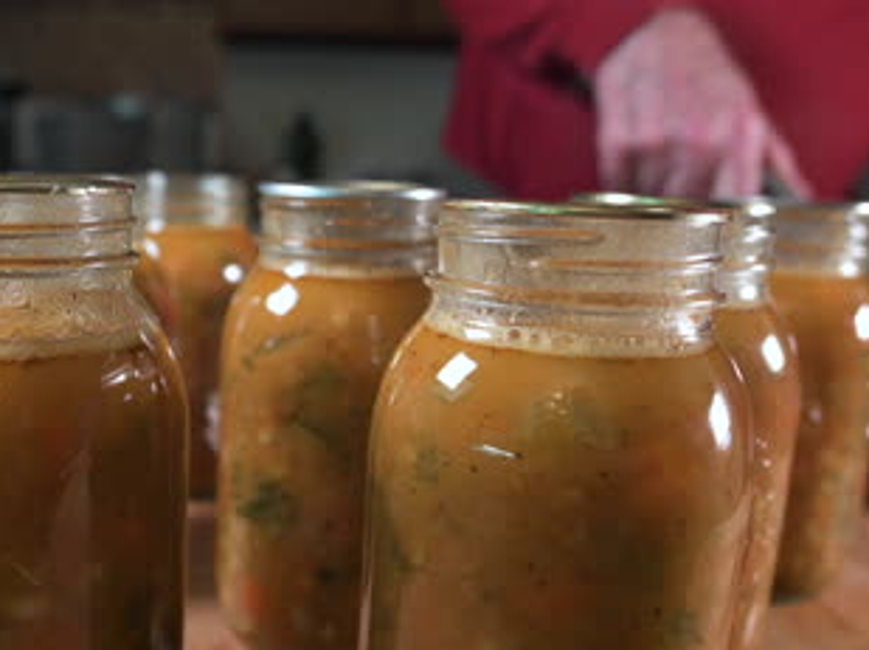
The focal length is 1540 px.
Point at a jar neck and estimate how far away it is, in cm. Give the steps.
Pixel: (577, 277)
Opposite edges: (431, 277), (712, 282)
Apparent size = √((712 - 431)² + (282 - 277)²) = 281 px
Real size ≈ 8.7 cm
Depth = focal length × real size / apparent size = 1540 × 8.7 / 281 = 47.7 cm
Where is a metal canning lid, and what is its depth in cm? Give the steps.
Pixel: (580, 212)
Opposite edges: (442, 209), (729, 218)
Apparent size = √((729 - 442)² + (218 - 209)²) = 287 px
Real size ≈ 9.1 cm
Depth = focal length × real size / apparent size = 1540 × 9.1 / 287 = 48.8 cm
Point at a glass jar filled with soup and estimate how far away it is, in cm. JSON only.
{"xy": [313, 409], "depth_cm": 58.7}
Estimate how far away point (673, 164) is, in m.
0.82
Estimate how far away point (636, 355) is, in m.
0.47
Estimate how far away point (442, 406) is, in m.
0.48
